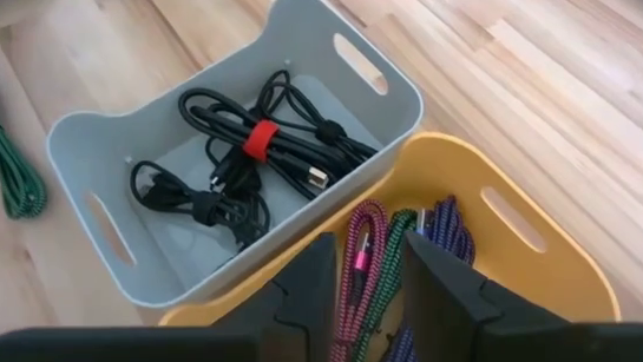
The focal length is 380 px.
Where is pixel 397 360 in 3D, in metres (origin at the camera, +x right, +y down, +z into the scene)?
(0.045, 0.106, 0.225)

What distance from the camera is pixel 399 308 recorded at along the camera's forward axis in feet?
0.81

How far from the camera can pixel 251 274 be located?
21.9 cm

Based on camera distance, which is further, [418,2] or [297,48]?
[418,2]

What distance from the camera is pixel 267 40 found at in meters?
0.28

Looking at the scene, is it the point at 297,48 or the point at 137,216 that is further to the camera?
the point at 297,48

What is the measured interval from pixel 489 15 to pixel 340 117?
184mm

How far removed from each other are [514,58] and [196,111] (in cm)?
27.6

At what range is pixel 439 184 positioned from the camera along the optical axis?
242mm

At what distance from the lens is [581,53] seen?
334mm

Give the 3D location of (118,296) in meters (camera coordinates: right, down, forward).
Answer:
(-0.139, 0.079, 0.265)

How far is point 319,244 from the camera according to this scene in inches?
3.67

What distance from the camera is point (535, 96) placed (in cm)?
31.8

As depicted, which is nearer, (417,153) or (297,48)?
(417,153)

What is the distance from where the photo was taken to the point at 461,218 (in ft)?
0.80

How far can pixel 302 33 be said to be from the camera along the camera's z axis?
0.29 m

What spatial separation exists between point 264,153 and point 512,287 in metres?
0.18

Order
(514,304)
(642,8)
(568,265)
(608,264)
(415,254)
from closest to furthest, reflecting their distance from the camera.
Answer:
(514,304) → (415,254) → (568,265) → (608,264) → (642,8)

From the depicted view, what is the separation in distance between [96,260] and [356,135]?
0.21m

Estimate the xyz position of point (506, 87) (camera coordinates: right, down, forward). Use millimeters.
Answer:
(160, -80, 323)

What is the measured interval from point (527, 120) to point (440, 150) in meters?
0.14

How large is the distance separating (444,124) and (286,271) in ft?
0.87

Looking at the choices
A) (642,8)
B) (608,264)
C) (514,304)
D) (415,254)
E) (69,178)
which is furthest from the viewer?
(642,8)
